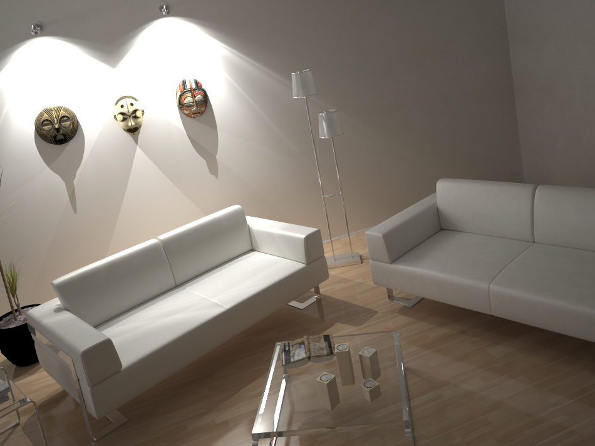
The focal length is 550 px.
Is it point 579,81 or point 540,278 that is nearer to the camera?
point 540,278

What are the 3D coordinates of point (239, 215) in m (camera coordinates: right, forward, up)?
(-0.45, 4.30, 0.06)

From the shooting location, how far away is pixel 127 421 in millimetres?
3311

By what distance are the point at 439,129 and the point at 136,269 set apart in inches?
128

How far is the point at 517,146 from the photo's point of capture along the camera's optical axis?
5.75 m

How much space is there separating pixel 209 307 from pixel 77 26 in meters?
2.45

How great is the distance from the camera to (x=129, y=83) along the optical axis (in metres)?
4.40

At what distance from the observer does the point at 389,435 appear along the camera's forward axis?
2822 mm

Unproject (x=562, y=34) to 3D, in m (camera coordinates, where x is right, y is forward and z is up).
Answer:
(2.40, 4.74, 1.69)

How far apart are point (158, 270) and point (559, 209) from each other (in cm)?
263

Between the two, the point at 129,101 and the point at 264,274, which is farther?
the point at 129,101

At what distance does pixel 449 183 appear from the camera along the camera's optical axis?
13.0 ft

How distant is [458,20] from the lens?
517 centimetres

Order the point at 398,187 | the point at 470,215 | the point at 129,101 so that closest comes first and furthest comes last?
the point at 470,215
the point at 129,101
the point at 398,187

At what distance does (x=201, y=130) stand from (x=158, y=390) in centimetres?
212

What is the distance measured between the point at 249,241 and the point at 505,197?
1908 millimetres

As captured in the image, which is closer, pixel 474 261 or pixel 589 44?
pixel 474 261

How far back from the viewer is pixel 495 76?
17.9 ft

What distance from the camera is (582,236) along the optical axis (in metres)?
3.31

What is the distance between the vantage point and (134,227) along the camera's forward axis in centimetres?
473

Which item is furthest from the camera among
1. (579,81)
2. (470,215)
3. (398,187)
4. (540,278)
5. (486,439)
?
(398,187)

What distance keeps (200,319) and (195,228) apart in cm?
84

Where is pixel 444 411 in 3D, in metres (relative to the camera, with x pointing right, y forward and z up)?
(0.73, 2.90, -0.92)
